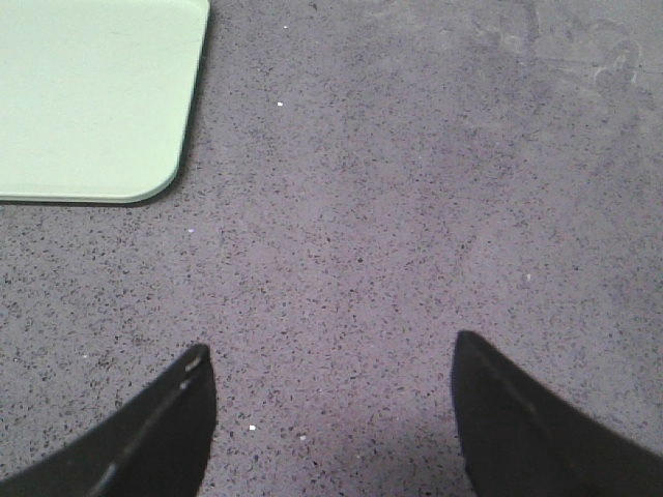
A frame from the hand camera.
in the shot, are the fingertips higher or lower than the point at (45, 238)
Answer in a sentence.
In the shot, the fingertips appear lower than the point at (45, 238).

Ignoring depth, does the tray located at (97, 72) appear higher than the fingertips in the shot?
Yes.

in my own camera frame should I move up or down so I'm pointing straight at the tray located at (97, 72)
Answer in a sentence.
Aiming the end effector at the tray requires, in the camera image, a move up.

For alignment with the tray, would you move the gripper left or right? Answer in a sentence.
Compared with the jaws, the tray is off to the left.

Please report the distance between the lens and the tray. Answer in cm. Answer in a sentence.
From the viewpoint of this photo, the tray is 43.5cm away.

